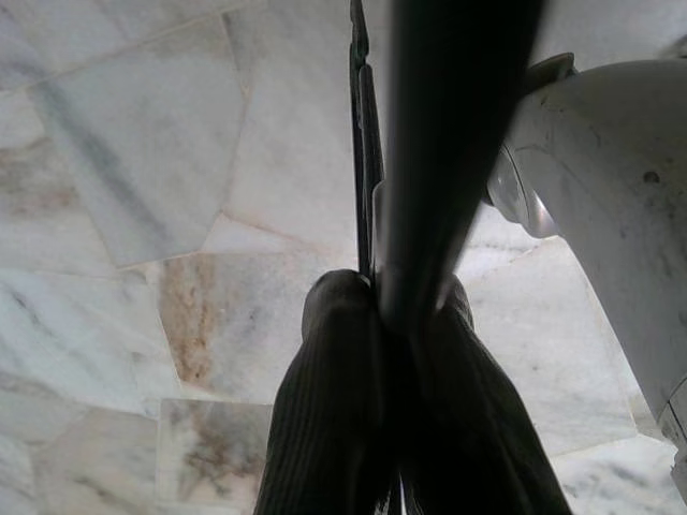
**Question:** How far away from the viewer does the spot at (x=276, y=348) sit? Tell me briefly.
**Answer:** About 80.4cm from the camera.

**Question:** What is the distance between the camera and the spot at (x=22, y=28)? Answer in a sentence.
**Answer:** It's 63.9cm away.

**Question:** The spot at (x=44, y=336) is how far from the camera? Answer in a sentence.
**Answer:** I'd estimate 89.6cm.

